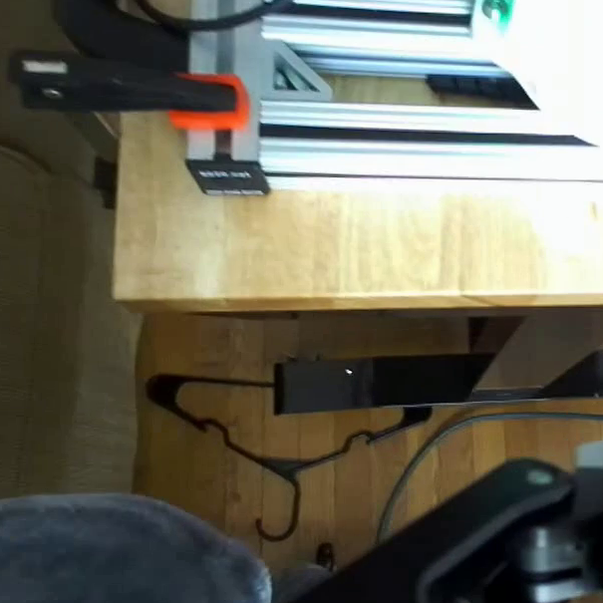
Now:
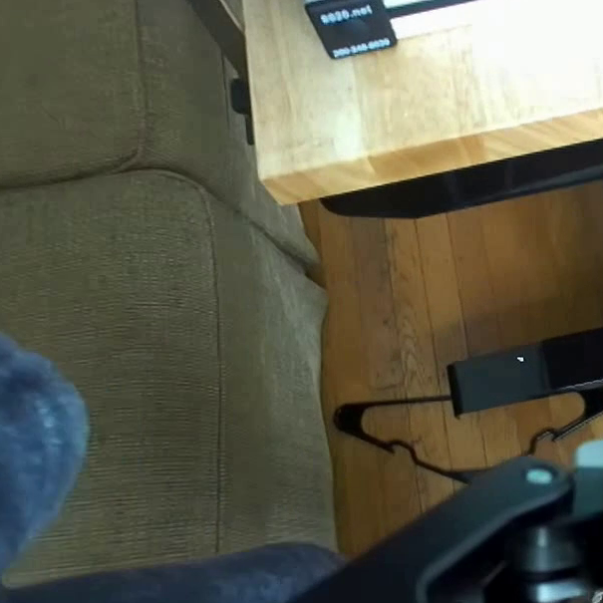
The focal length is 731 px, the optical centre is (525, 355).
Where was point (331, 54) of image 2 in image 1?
[204, 190]
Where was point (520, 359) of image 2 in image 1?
[349, 371]
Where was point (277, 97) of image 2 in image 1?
[144, 219]
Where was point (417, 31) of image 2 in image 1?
[291, 187]
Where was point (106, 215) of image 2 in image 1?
out of view
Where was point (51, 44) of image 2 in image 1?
out of view
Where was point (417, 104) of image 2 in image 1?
[278, 257]
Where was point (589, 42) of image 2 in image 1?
[441, 233]
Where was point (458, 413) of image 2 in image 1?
[279, 411]
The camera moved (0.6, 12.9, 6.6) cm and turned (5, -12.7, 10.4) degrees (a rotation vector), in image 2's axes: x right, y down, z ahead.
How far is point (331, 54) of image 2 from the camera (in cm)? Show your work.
Same point in image 1: (204, 190)
Lens distortion: small
Corrected for the turn = (204, 190) rotated by (-5, 12.7, -10.4) degrees = (368, 306)
Disparity in y = 306 − 54 = 252 px
Pixels from centre = 306 − 355 = -49 px
Depth = (focal length × move down − pixels from centre × move ahead) ÷ disparity = (731 × 12.9 − (-49) × 6.6) ÷ 252 = (9429.9 − (-323.4)) ÷ 252 = 9753.3 ÷ 252 = 38.7 cm
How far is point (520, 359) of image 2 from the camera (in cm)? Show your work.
Same point in image 1: (349, 371)
Lens distortion: small
Corrected for the turn = (349, 371) rotated by (-5, 12.7, -10.4) degrees = (524, 450)
Disparity in y = 450 − 359 = 91 px
Pixels from centre = 450 − 355 = 95 px
Depth = (focal length × move down − pixels from centre × move ahead) ÷ disparity = (731 × 12.9 − 95 × 6.6) ÷ 91 = (9429.9 − 627) ÷ 91 = 8802.9 ÷ 91 = 96.7 cm
